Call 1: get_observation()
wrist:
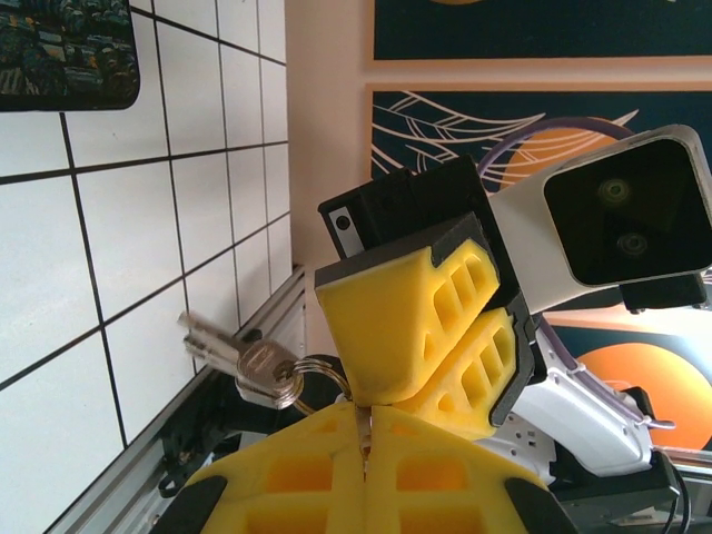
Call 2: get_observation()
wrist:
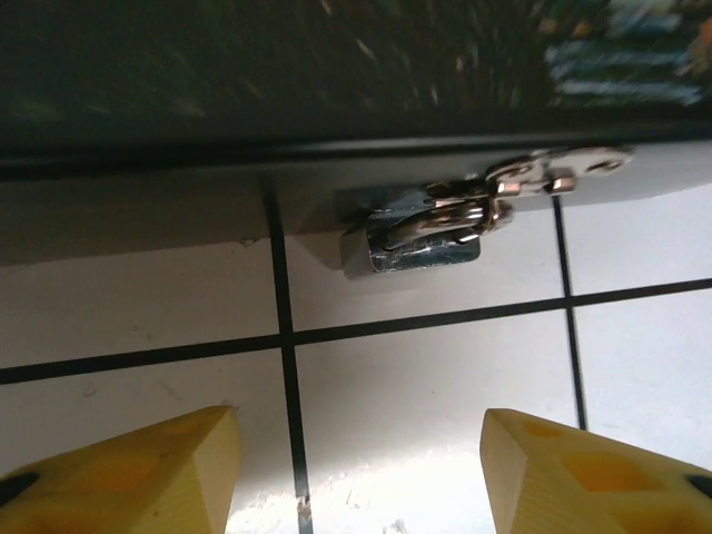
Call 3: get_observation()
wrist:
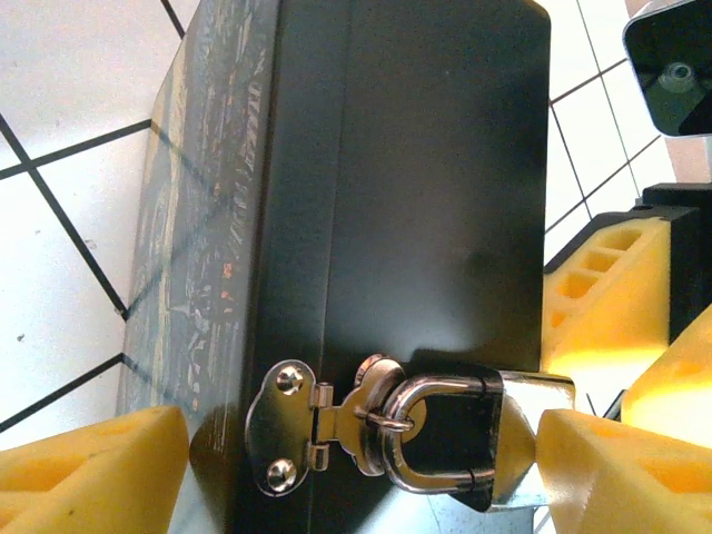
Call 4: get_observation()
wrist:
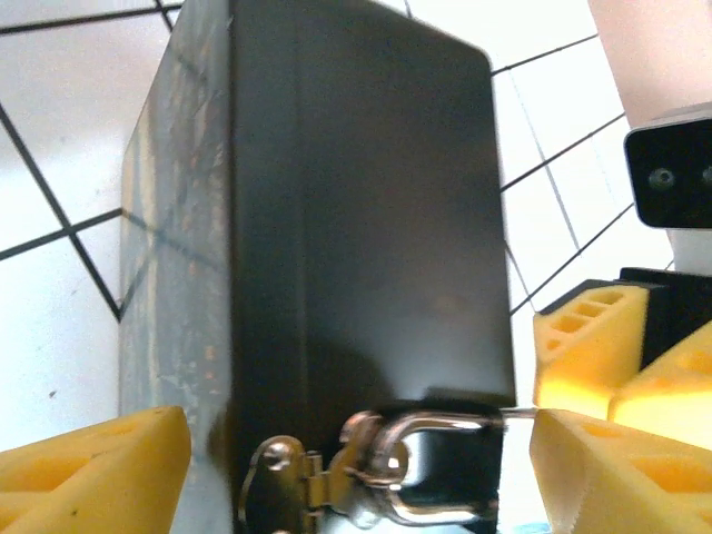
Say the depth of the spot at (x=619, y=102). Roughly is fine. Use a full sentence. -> The z-distance from the camera to the spot at (x=619, y=102) is 0.54 metres.
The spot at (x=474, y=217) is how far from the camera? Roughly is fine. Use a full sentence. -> The camera's distance to the spot at (x=474, y=217) comes out to 0.12 metres.
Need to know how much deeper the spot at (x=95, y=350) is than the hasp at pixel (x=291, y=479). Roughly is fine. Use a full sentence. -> In this image, the spot at (x=95, y=350) is behind the hasp at pixel (x=291, y=479) by roughly 0.13 metres.
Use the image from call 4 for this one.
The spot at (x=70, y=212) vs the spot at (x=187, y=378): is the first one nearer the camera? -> nope
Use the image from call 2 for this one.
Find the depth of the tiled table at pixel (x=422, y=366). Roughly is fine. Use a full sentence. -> The image puts the tiled table at pixel (x=422, y=366) at a depth of 0.14 metres.
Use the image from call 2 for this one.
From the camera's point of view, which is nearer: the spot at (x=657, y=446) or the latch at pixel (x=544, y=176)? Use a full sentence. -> Weighing the spot at (x=657, y=446) against the latch at pixel (x=544, y=176) for camera distance, the nearer is the latch at pixel (x=544, y=176).
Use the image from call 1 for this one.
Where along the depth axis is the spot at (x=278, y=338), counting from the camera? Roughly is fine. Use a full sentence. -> The depth of the spot at (x=278, y=338) is 0.63 metres.
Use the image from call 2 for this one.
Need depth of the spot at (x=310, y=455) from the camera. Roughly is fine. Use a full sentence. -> The spot at (x=310, y=455) sits 0.13 metres from the camera.
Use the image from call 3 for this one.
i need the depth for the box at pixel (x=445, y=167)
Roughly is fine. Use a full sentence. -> Judging by eye, the box at pixel (x=445, y=167) is 0.10 metres from the camera.
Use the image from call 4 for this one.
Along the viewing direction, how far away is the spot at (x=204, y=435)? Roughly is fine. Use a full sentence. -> The spot at (x=204, y=435) lies at roughly 0.10 metres from the camera.
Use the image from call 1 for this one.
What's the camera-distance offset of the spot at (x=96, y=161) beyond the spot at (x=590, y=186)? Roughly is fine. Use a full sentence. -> The spot at (x=96, y=161) is farther from the camera than the spot at (x=590, y=186) by 0.13 metres.
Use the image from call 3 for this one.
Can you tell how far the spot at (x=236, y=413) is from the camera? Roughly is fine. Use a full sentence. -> Relative to the camera, the spot at (x=236, y=413) sits at a depth of 0.08 metres.
